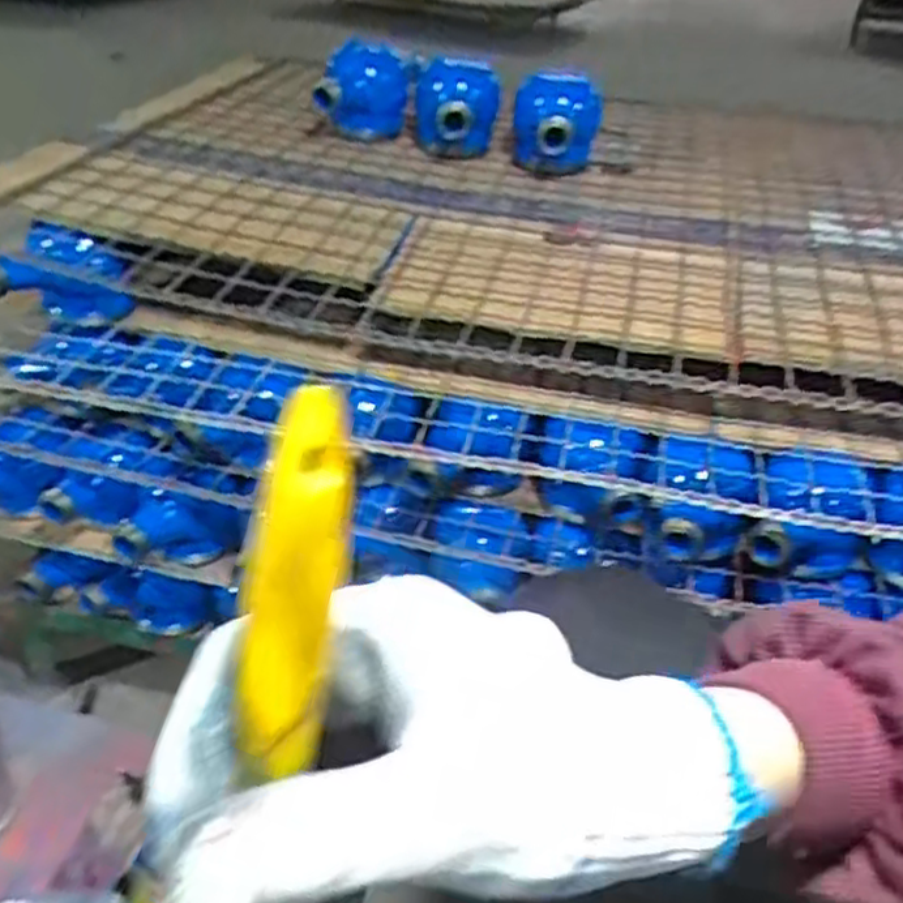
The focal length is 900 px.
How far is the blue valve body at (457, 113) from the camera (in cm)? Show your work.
Edge pixels: (457, 59), (457, 157)
Actual span ≈ 9.5 cm
Span in the image = 157 - 59 = 98 px
Distance = focal length × actual span / span in the image = 900 × 9.5 / 98 = 87.2 cm
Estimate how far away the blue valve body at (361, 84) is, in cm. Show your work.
Edge pixels: (359, 40), (359, 140)
Actual span ≈ 9.8 cm
Span in the image = 140 - 40 = 100 px
Distance = focal length × actual span / span in the image = 900 × 9.8 / 100 = 88.2 cm
